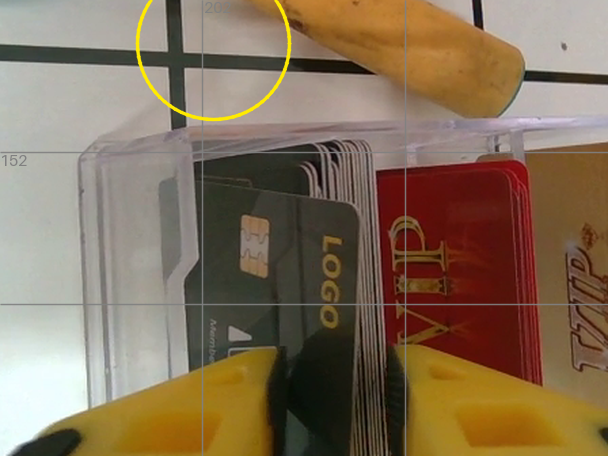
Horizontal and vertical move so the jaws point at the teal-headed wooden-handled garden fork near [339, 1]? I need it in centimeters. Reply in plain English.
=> You point straight at the teal-headed wooden-handled garden fork near [339, 1] after moving 0.1 cm right and 5.2 cm up.
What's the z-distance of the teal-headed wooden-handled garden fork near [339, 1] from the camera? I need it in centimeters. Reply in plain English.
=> Along the camera's viewing axis, the teal-headed wooden-handled garden fork near [339, 1] is 13.6 cm out.
